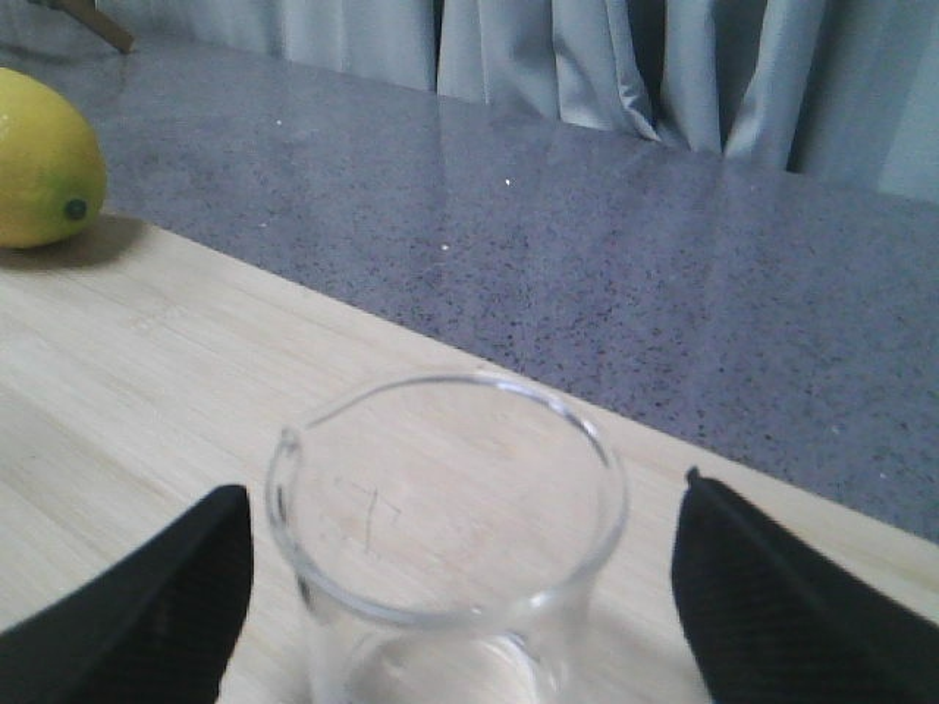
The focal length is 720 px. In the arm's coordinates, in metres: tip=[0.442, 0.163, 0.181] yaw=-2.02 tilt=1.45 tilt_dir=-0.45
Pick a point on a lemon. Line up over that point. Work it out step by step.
Lemon: pixel (53, 176)
Where the gripper would land: (474, 689)
Gap right in the picture ≈ -0.147 m
Gap up in the picture ≈ 0.167 m
Picture right, in the arm's axes = (cos(yaw), sin(yaw)) = (cos(-2.02), sin(-2.02)) = (-0.434, -0.901)
Picture up, in the arm's axes = (-sin(yaw), cos(yaw)) = (0.901, -0.434)
Move = gap right · picture right + gap up · picture up = -0.147 · (-0.434, -0.901) + 0.167 · (0.901, -0.434) = (0.214, 0.060) m
Target = tip + move = (0.442, 0.163) + (0.214, 0.060) = (0.656, 0.223) m
Distance to move = √(0.214² + 0.060²) = 0.222 m
Lined up already (within 0.02 m)? 0.222 ≥ 0.02, so no
